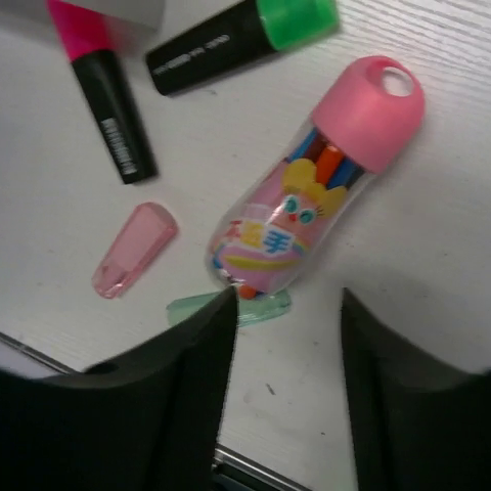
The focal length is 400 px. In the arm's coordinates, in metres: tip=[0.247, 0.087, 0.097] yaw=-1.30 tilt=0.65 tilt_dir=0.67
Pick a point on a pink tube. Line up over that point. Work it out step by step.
Pink tube: pixel (305, 206)
Where the gripper would land: (337, 239)
Offset right in the image: about -0.006 m
Offset up in the image: about 0.026 m
Image right, in the arm's axes = (cos(yaw), sin(yaw)) = (cos(-1.30), sin(-1.30)) = (0.267, -0.964)
Image up, in the arm's axes = (-sin(yaw), cos(yaw)) = (0.964, 0.267)
Move = offset right * image right + offset up * image up = -0.006 * (0.267, -0.964) + 0.026 * (0.964, 0.267) = (0.023, 0.013) m
New position = tip + move = (0.247, 0.087) + (0.023, 0.013) = (0.270, 0.100) m
Length of the move = sqrt(0.023^2 + 0.013^2) = 0.026 m
Already lined up (within 0.02 m)? 0.026 >= 0.02, so no
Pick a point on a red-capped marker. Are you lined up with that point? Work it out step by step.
Red-capped marker: pixel (105, 72)
Where the gripper would land: (337, 239)
Offset right in the image: about -0.131 m
Offset up in the image: about 0.090 m
Image right, in the arm's axes = (cos(yaw), sin(yaw)) = (cos(-1.30), sin(-1.30)) = (0.267, -0.964)
Image up, in the arm's axes = (-sin(yaw), cos(yaw)) = (0.964, 0.267)
Move = offset right * image right + offset up * image up = -0.131 * (0.267, -0.964) + 0.090 * (0.964, 0.267) = (0.052, 0.150) m
New position = tip + move = (0.247, 0.087) + (0.052, 0.150) = (0.299, 0.237) m
Length of the move = sqrt(0.052^2 + 0.150^2) = 0.159 m
Lined up (within 0.02 m)? 0.159 >= 0.02, so no
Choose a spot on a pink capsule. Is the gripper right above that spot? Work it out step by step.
Pink capsule: pixel (133, 249)
Where the gripper would land: (337, 239)
Offset right in the image: about -0.132 m
Offset up in the image: about -0.015 m
Image right, in the arm's axes = (cos(yaw), sin(yaw)) = (cos(-1.30), sin(-1.30)) = (0.267, -0.964)
Image up, in the arm's axes = (-sin(yaw), cos(yaw)) = (0.964, 0.267)
Move = offset right * image right + offset up * image up = -0.132 * (0.267, -0.964) + (-0.015) * (0.964, 0.267) = (-0.050, 0.123) m
New position = tip + move = (0.247, 0.087) + (-0.050, 0.123) = (0.197, 0.210) m
Length of the move = sqrt((-0.050)^2 + 0.123^2) = 0.133 m
Lined up (within 0.02 m)? 0.133 >= 0.02, so no
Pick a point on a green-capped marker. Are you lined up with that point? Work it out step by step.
Green-capped marker: pixel (242, 36)
Where the gripper would land: (337, 239)
Offset right in the image: about -0.045 m
Offset up in the image: about 0.103 m
Image right, in the arm's axes = (cos(yaw), sin(yaw)) = (cos(-1.30), sin(-1.30)) = (0.267, -0.964)
Image up, in the arm's axes = (-sin(yaw), cos(yaw)) = (0.964, 0.267)
Move = offset right * image right + offset up * image up = -0.045 * (0.267, -0.964) + 0.103 * (0.964, 0.267) = (0.087, 0.071) m
New position = tip + move = (0.247, 0.087) + (0.087, 0.071) = (0.334, 0.158) m
Length of the move = sqrt(0.087^2 + 0.071^2) = 0.112 m
Lined up (within 0.02 m)? 0.112 >= 0.02, so no
